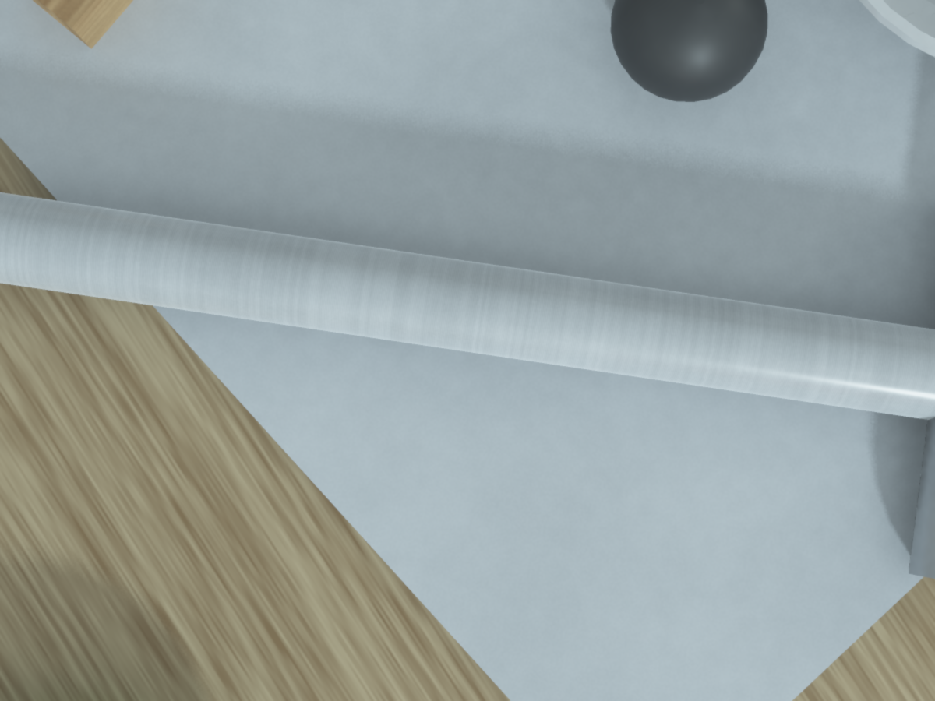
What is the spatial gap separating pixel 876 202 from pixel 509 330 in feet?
0.378

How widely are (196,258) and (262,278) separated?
0.061 ft

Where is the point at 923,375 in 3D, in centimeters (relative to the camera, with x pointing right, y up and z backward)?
(12.2, -0.7, -41.0)

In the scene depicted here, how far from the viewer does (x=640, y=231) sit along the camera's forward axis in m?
0.438

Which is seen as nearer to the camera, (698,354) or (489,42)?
(698,354)

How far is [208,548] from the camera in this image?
1.426ft

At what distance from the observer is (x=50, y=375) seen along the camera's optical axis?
0.438m

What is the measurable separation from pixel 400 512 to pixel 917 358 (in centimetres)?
14.8

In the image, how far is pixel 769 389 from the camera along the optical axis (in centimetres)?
41.6

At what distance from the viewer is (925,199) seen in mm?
439

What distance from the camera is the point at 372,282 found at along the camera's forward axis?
1.351ft

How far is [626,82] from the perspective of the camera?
44.1 cm

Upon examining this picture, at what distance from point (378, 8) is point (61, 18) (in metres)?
0.089

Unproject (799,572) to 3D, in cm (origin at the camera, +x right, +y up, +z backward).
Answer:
(9.4, -6.2, -43.1)

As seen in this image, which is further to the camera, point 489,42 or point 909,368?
point 489,42

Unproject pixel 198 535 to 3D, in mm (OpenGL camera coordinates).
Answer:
(-76, -53, -435)

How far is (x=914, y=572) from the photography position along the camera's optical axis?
41.5 cm

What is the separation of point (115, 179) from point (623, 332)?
152 millimetres

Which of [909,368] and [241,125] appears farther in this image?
[241,125]

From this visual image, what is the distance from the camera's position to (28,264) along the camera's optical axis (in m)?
0.414

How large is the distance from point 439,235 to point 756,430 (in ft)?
0.347
